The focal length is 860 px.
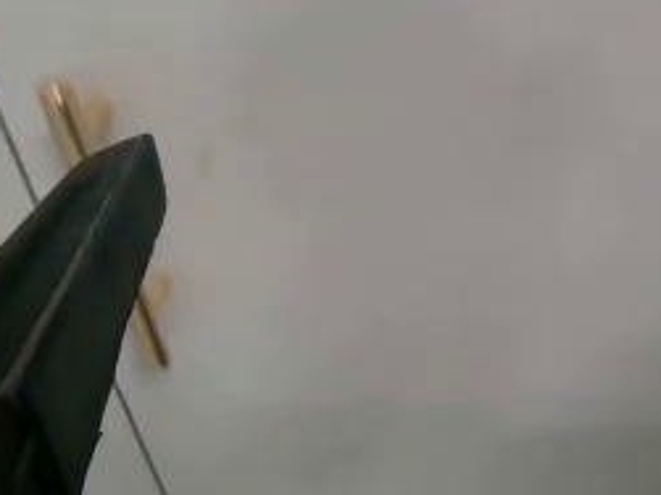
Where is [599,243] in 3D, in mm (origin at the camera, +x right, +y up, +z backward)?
(105, 2, -326)

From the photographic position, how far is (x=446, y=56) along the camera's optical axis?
0.263m

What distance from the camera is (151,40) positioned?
264 millimetres

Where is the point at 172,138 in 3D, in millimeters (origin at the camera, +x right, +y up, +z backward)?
(-52, 37, -294)

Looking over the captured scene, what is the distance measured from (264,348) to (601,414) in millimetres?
172

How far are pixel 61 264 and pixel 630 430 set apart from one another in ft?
1.276

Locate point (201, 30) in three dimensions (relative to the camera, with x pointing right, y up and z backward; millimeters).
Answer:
(-38, 66, -260)

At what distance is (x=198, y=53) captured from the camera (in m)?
0.267

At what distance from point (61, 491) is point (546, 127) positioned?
224 millimetres

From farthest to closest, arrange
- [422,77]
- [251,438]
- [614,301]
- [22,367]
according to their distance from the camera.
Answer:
[251,438] → [614,301] → [422,77] → [22,367]

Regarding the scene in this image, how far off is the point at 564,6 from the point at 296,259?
0.145m

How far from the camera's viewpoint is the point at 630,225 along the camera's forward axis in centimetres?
31.6

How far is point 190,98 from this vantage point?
0.280 meters

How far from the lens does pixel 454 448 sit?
1.470ft

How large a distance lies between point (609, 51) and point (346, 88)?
0.277 feet

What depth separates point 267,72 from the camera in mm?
271

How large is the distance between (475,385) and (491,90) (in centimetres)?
17.5

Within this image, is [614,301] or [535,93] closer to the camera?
[535,93]

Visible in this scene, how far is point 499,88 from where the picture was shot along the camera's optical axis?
0.888 ft

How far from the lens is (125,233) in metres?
0.117

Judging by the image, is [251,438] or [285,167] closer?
[285,167]

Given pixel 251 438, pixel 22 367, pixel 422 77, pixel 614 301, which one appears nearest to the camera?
pixel 22 367

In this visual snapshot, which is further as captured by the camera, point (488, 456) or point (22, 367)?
point (488, 456)
